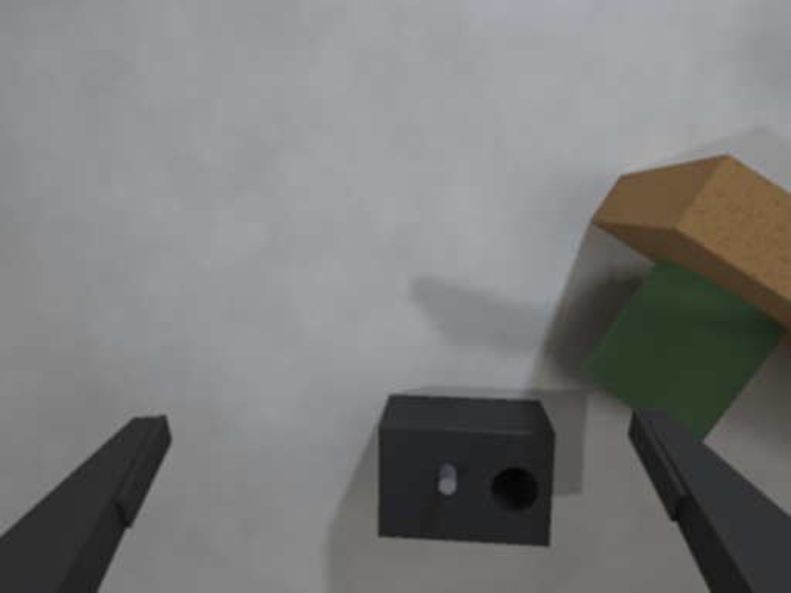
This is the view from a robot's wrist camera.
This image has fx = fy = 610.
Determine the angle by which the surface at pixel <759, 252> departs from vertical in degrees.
About 90 deg.
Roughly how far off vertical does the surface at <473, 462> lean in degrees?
About 90 deg.
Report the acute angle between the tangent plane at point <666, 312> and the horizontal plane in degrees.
About 49 deg.
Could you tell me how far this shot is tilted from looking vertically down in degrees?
About 10 deg.
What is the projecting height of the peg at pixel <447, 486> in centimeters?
About 1.1cm.
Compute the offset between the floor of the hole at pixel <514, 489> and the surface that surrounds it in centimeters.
About 2.8cm.
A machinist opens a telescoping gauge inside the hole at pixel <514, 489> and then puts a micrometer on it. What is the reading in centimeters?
About 1.7cm.
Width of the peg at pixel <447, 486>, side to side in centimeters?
About 0.6cm.
